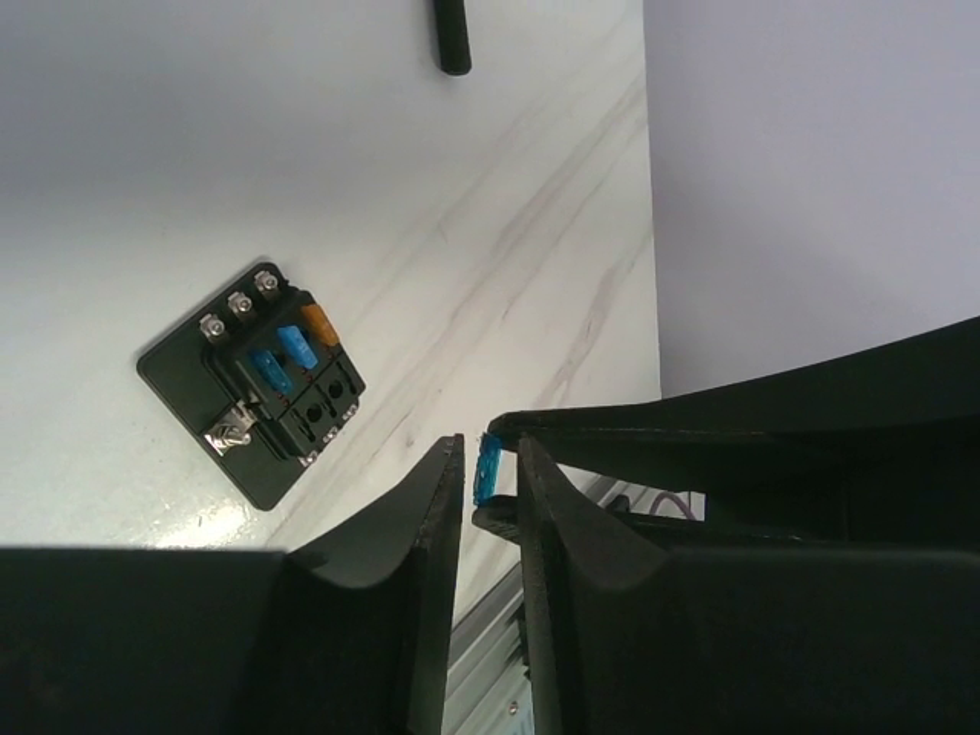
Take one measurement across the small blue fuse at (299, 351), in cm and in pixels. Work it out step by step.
Physical size ≈ 2.0 cm
Endpoints: (285, 328), (311, 369)
Size in pixels = √((311 − 285)² + (369 − 328)²) = 49 px
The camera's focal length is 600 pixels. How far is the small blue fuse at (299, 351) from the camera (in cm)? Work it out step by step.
Depth = focal length × physical size / size in pixels = 600 × 2.0 / 49 = 24.5 cm
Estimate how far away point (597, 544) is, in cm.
8.1
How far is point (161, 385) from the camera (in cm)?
21.9
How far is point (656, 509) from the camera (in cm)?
68.9
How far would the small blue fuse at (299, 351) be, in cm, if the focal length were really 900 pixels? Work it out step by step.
Depth = focal length × physical size / size in pixels = 900 × 2.0 / 49 = 36.7 cm
